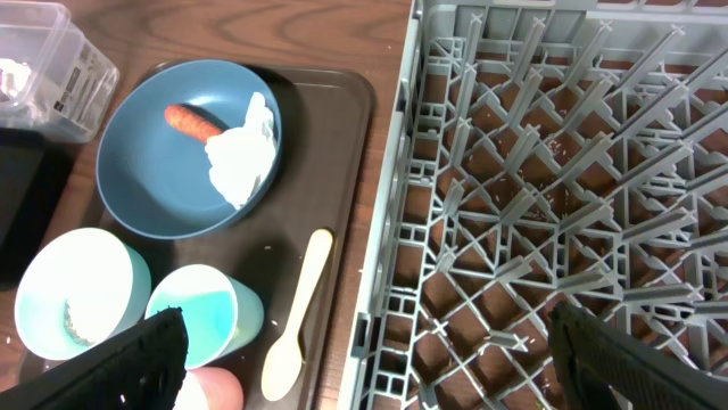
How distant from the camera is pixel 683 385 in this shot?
0.191ft

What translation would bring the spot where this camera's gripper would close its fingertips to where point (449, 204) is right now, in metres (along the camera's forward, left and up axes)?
(0.224, -0.077, 0.034)

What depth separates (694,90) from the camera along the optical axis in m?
0.358

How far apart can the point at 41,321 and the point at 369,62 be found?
0.436 m

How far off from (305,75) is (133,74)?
0.237 m

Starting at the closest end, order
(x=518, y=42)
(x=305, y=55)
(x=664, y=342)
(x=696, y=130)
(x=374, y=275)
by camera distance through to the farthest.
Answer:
(x=374, y=275), (x=664, y=342), (x=696, y=130), (x=518, y=42), (x=305, y=55)

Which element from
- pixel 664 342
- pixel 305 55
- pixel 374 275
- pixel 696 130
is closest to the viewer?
pixel 374 275

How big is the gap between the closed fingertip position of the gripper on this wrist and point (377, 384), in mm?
256

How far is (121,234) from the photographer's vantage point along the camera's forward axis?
0.408 metres

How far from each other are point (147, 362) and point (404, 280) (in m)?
0.286

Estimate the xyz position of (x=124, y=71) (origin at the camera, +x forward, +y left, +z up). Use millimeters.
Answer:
(483, 312, 174)

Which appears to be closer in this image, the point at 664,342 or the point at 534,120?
the point at 664,342

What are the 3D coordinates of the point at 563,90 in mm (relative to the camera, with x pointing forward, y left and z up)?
(384, -213, 118)

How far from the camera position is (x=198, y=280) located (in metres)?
0.312

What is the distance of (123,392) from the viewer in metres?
0.073

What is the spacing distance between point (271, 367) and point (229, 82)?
307 mm

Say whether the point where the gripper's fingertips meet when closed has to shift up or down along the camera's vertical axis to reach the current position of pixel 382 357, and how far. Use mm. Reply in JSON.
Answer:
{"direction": "down", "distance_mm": 102}

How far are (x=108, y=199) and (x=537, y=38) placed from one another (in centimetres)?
45.6

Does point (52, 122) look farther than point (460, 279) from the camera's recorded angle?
Yes

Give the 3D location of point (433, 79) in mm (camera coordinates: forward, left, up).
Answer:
(413, -82, 139)

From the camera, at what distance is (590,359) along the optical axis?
7.4 cm

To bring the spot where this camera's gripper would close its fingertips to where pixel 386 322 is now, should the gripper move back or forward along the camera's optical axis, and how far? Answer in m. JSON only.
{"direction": "forward", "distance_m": 0.244}

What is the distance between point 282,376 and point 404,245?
0.164m

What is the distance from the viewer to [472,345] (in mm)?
326

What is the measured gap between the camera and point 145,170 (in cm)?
41.8

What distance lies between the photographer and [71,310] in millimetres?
381
